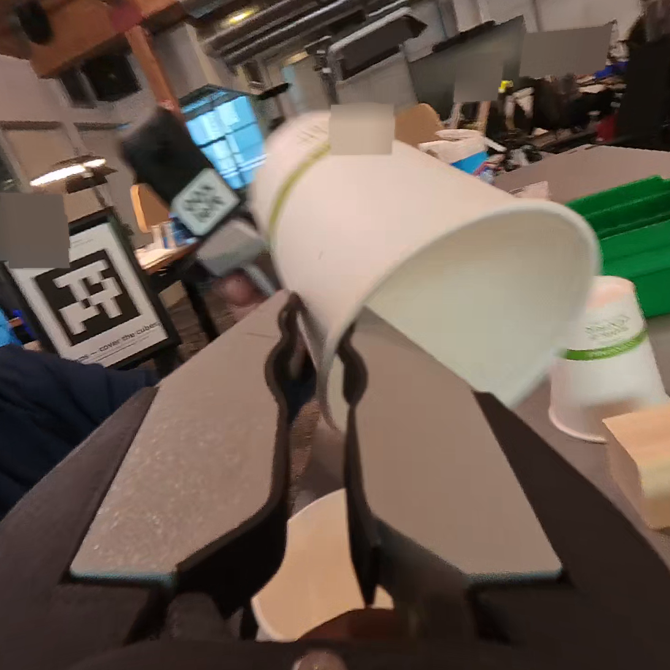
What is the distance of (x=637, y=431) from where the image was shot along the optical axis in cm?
31.8

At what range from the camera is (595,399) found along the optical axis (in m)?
0.390

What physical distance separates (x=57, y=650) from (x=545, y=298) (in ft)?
0.471

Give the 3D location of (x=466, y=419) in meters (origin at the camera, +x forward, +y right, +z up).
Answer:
(0.089, 0.024, -0.015)

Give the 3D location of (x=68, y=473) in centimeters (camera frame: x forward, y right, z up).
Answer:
(7.5, -4.2, -2.2)

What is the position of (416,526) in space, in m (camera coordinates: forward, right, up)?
(0.070, 0.011, -0.027)

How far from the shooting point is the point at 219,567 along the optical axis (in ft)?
0.217

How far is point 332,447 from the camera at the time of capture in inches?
20.32

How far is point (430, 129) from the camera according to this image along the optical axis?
6.070 feet

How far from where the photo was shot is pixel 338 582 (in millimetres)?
230

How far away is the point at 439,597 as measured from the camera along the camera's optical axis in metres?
0.066

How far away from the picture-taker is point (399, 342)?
0.110 m

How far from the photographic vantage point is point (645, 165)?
1156 mm
